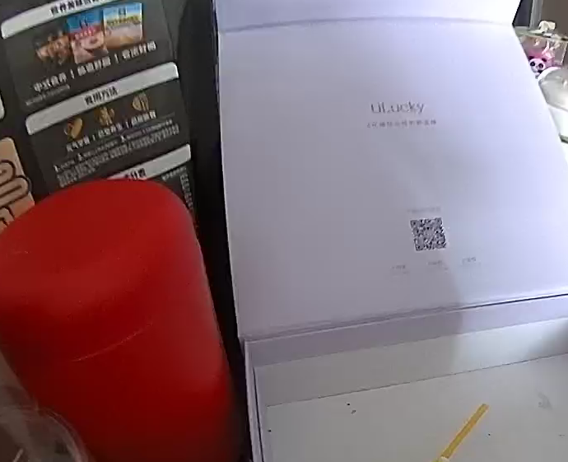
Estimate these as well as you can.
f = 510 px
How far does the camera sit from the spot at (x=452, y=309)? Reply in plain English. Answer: The camera is separated from the spot at (x=452, y=309) by 265 mm.
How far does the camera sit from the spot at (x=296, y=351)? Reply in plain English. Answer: The camera is separated from the spot at (x=296, y=351) by 268 mm.
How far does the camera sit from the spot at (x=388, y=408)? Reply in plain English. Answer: The camera is separated from the spot at (x=388, y=408) by 277 mm.
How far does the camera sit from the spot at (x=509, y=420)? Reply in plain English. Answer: The camera is separated from the spot at (x=509, y=420) by 258 mm.
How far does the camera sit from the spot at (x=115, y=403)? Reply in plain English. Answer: The camera is separated from the spot at (x=115, y=403) by 179 mm.
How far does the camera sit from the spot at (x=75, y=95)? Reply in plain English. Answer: The camera is separated from the spot at (x=75, y=95) by 247 mm.
